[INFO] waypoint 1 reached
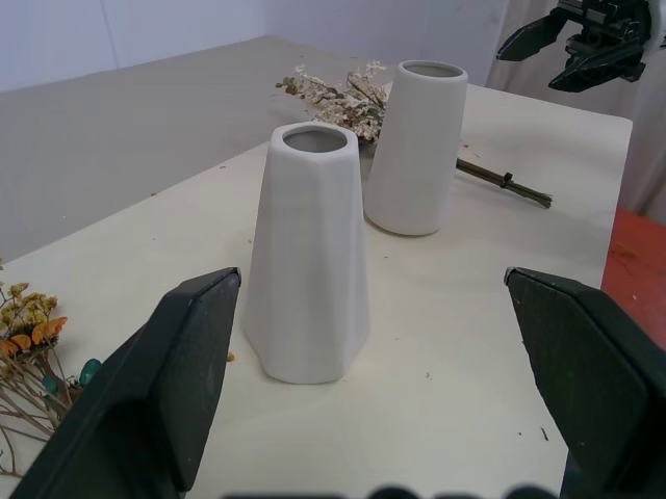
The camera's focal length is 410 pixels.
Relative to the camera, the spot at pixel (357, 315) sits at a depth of 24.0 cm.
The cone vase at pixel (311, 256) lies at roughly 19.5 cm from the camera.
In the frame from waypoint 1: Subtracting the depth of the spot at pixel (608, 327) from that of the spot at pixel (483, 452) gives 15.6 cm.
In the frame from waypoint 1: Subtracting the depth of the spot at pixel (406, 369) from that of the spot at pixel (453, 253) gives 9.5 cm.
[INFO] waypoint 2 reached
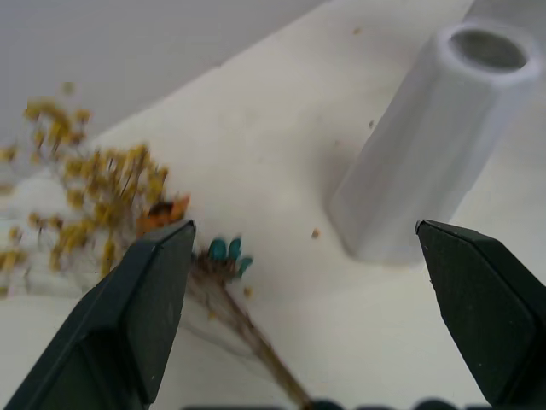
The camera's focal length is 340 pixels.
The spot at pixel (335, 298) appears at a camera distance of 22.5 cm.
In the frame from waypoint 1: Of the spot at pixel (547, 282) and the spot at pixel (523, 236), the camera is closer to the spot at pixel (547, 282).
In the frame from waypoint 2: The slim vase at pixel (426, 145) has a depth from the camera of 15.4 cm.
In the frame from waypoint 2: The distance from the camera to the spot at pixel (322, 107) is 32.1 cm.
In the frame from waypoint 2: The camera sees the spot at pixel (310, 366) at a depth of 20.2 cm.
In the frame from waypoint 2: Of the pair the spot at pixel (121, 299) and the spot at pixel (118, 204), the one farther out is the spot at pixel (118, 204).
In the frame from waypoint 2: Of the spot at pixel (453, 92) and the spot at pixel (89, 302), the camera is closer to the spot at pixel (89, 302).
